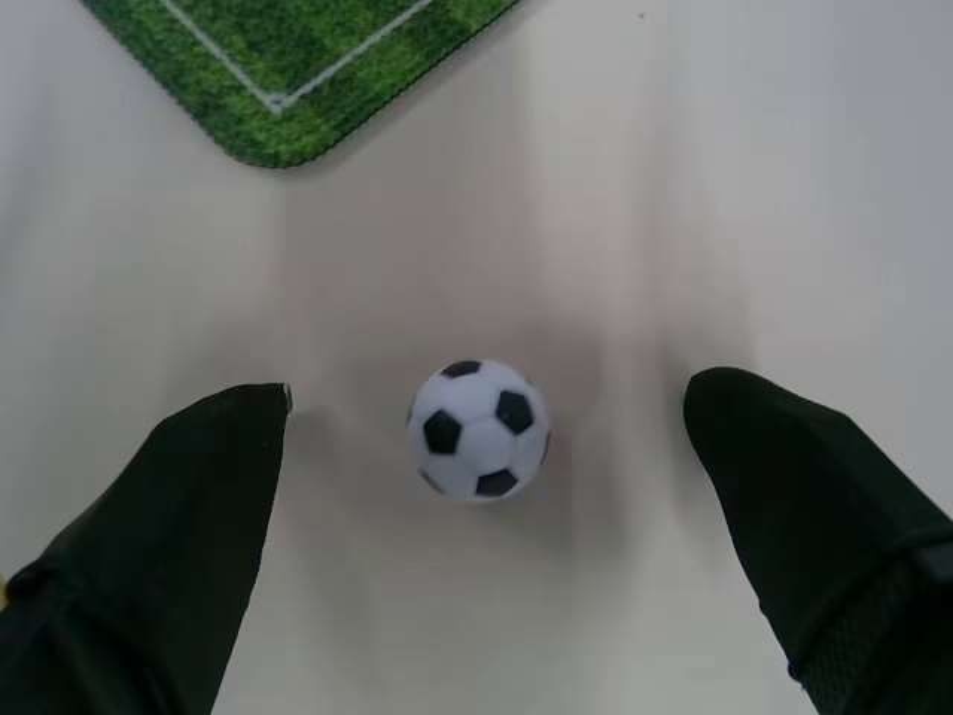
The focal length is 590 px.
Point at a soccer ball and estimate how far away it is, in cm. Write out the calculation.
Pixel: (478, 423)
Edge pixels: (408, 431), (548, 431)
Span in pixels = 548 − 408 = 140 px
Actual span ≈ 2.3 cm
Depth = focal length × actual span / span in pixels = 590 × 2.3 / 140 = 9.7 cm
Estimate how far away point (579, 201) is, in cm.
11.8
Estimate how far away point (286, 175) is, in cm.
12.2
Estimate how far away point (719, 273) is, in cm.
11.3
